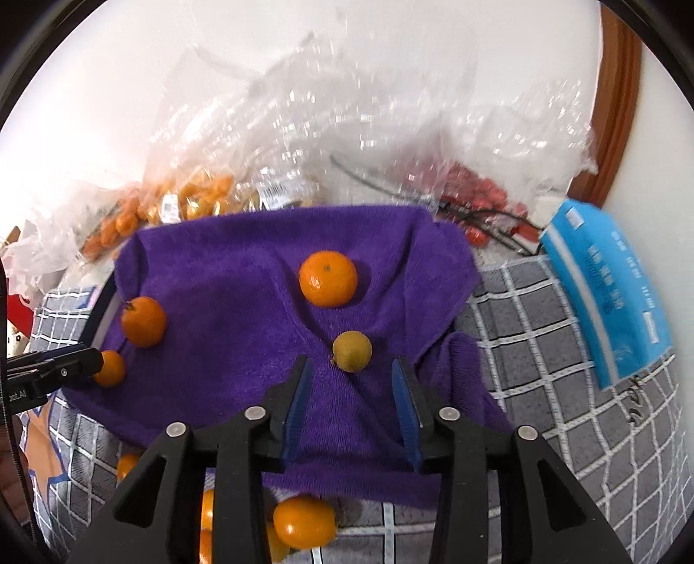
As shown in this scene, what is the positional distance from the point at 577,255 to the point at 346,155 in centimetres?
21.6

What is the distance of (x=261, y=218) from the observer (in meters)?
0.226

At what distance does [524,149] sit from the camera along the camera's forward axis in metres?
0.231

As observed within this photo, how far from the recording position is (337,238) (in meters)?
0.224

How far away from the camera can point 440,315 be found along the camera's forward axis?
6.28 inches

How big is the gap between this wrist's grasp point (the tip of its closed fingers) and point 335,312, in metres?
0.070

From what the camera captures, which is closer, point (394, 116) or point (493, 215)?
point (394, 116)

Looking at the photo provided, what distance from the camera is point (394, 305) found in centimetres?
19.3

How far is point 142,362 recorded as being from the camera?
17.3 centimetres

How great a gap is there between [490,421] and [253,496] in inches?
5.50

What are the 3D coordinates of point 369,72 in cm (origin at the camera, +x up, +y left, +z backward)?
(16.3, -1.2, -14.4)

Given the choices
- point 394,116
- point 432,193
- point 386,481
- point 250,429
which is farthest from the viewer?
point 432,193

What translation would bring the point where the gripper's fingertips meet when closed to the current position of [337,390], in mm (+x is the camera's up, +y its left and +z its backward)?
(-22, 10, -28)

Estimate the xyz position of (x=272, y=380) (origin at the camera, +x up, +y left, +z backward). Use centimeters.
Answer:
(-5.6, 5.3, -16.6)

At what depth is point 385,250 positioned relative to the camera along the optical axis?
211 mm

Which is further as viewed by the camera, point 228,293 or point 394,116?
point 228,293

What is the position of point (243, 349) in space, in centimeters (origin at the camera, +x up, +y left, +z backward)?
(-3.9, 7.9, -18.1)

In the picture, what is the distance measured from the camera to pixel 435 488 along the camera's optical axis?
97 millimetres

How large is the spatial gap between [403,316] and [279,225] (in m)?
0.134

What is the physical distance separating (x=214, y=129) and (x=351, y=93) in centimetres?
17.8

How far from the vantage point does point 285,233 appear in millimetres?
229

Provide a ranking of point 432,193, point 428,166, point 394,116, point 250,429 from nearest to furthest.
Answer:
point 250,429 < point 394,116 < point 428,166 < point 432,193

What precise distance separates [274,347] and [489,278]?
0.587 ft

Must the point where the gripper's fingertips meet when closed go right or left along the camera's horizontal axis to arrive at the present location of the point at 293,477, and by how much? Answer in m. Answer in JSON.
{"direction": "left", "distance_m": 0.029}

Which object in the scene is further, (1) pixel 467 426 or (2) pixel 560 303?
(2) pixel 560 303

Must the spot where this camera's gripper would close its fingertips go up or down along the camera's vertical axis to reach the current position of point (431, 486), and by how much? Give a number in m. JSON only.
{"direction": "down", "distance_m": 0.053}

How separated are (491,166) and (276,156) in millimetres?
237
